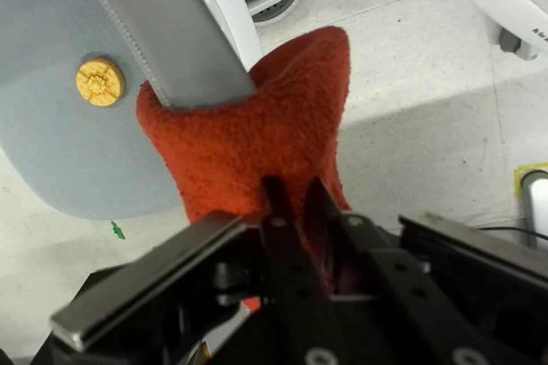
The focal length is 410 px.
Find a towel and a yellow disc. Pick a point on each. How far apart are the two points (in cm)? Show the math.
Towel: at (242, 146), depth ≈ 14.7 cm
Yellow disc: at (100, 82), depth ≈ 63.6 cm
Difference in the image plane ≈ 23.2 cm
Depth difference = 63.6 − 14.7 = 48.9 cm
Straight-line distance = √(difference in the image plane² + depth difference²) = √(23.2² + 48.9²) = 54.1 cm
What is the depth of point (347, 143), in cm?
110.7
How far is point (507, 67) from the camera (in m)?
0.944
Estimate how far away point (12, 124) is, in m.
0.731
